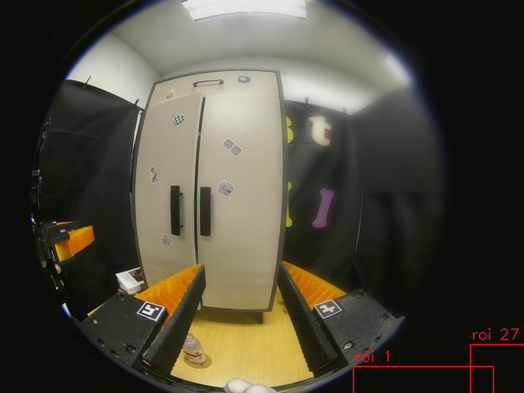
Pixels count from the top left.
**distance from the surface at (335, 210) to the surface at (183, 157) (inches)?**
about 41 inches

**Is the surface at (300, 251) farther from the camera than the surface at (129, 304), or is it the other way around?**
the surface at (300, 251)

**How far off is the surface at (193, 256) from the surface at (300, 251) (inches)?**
about 33 inches

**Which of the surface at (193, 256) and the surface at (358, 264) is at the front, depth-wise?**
the surface at (193, 256)

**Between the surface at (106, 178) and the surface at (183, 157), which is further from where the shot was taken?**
the surface at (106, 178)

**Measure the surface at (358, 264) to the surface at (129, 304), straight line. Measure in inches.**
about 55 inches

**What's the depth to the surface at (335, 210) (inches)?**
about 43 inches

